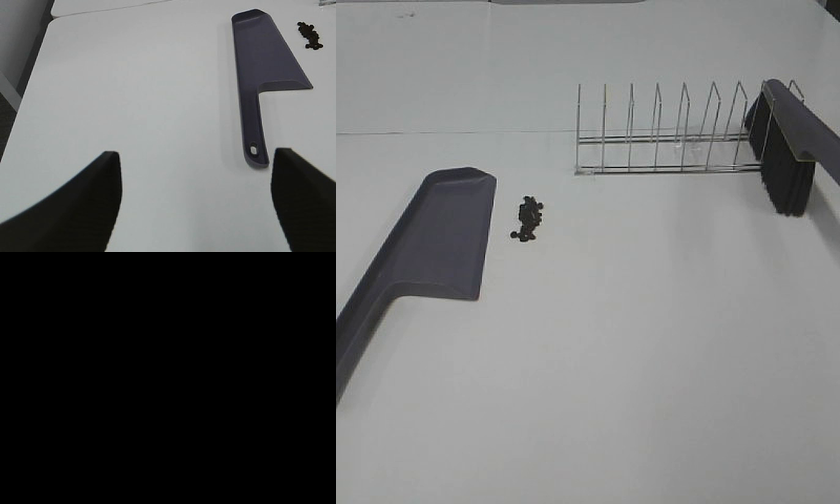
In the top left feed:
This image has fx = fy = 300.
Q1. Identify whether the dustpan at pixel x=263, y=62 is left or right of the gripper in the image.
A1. right

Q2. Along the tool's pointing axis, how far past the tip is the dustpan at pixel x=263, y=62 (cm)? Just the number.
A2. 37.7

